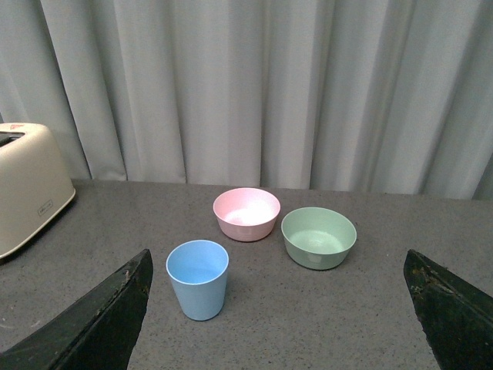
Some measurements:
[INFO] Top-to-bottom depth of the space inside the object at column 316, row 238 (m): 0.04 meters
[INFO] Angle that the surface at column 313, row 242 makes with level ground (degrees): 8 degrees
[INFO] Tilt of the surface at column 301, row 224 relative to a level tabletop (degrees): 67 degrees
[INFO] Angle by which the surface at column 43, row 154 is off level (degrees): 86 degrees
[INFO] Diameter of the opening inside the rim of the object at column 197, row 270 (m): 0.07 meters
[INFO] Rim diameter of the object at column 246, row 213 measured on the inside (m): 0.11 meters
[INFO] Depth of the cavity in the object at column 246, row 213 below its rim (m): 0.04 meters
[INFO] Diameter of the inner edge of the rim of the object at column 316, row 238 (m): 0.11 meters
